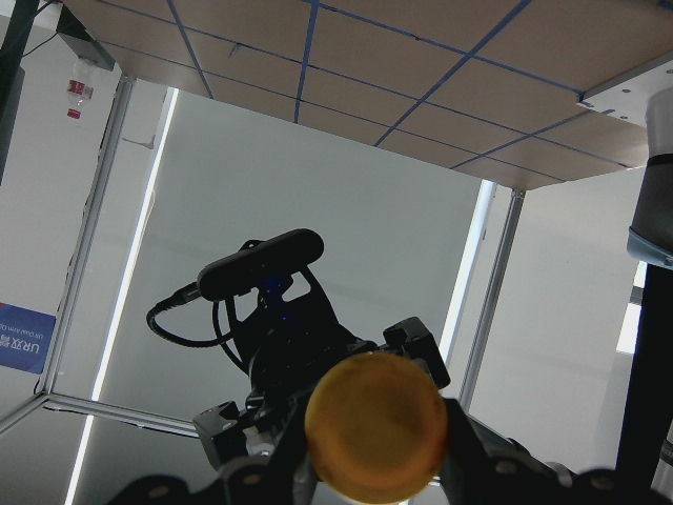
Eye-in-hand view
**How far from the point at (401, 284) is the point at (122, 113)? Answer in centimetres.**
approx 166.6 centimetres

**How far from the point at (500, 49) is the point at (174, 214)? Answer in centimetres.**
approx 213.4 centimetres

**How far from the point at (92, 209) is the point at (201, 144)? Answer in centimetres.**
approx 128.5 centimetres

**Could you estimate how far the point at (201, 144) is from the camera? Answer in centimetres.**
Close to 251.6 centimetres.

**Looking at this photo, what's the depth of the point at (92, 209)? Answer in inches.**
It's about 51.6 inches away.

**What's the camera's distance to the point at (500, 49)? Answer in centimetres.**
About 68.7 centimetres from the camera.

